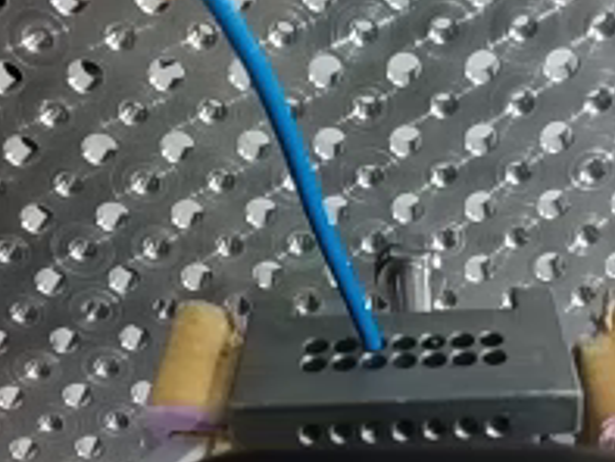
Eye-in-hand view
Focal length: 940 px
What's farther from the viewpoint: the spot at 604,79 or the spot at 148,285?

the spot at 148,285

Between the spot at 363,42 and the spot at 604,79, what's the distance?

6.2 cm

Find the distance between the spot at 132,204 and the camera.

26.0 cm

